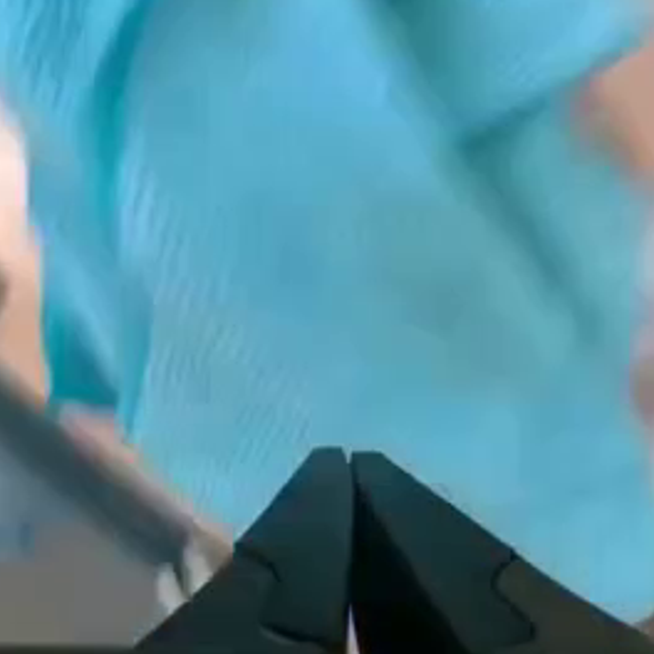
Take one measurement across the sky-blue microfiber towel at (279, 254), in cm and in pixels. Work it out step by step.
Physical size ≈ 12.9 cm
Edge pixels: (46, 266), (643, 236)
Apparent size = √((643 − 46)² + (266 − 236)²) = 598 px
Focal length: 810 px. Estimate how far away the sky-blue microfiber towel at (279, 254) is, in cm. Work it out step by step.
Depth = focal length × physical size ÷ apparent size = 810 × 12.9 ÷ 598 = 17.5 cm
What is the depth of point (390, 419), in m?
0.18
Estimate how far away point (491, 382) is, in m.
0.17
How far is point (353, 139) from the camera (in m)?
0.15
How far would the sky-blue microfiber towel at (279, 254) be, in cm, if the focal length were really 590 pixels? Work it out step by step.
Depth = focal length × physical size ÷ apparent size = 590 × 12.9 ÷ 598 = 12.7 cm
